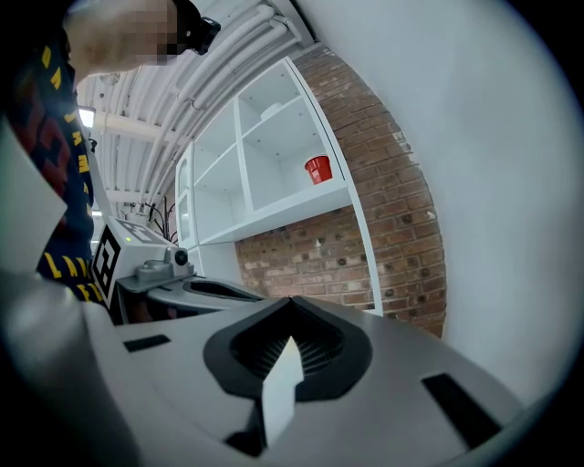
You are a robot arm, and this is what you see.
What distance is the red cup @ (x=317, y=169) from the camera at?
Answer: 13.2 inches
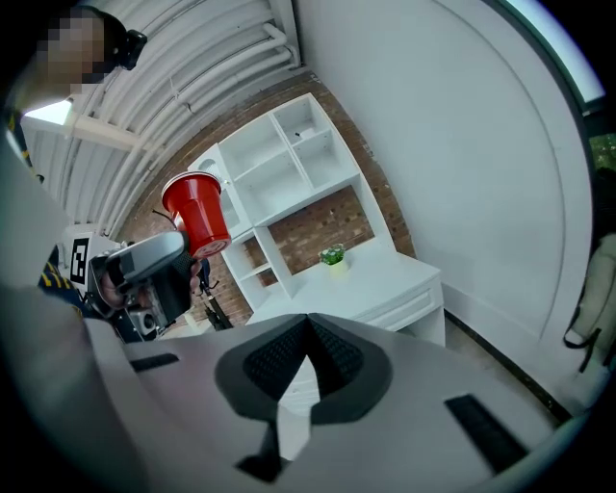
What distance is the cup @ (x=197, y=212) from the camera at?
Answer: 5.1 inches
